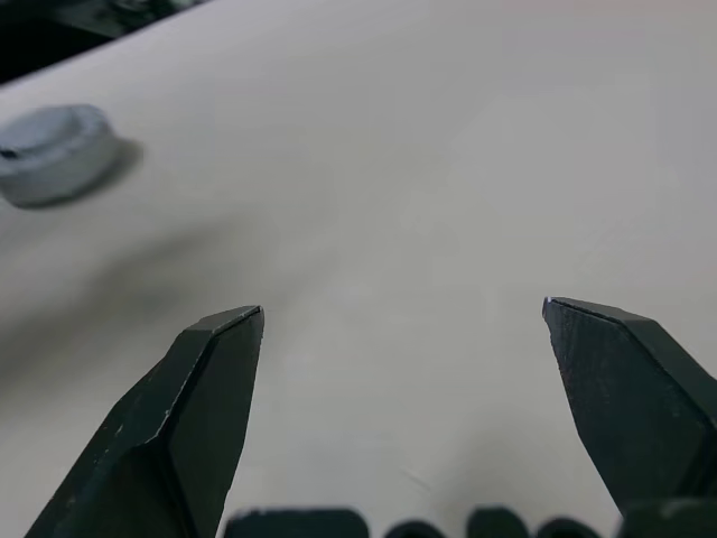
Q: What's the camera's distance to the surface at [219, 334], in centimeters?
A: 7.9
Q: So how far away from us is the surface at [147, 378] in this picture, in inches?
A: 2.7
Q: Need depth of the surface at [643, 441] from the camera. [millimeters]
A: 69
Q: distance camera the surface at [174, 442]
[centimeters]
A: 6.1
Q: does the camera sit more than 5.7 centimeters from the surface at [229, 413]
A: yes
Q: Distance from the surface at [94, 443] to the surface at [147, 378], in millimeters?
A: 12
